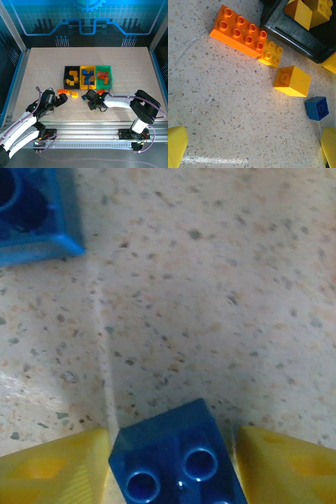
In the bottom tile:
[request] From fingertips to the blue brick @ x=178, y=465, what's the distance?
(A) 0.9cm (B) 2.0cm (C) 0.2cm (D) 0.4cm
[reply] (B)
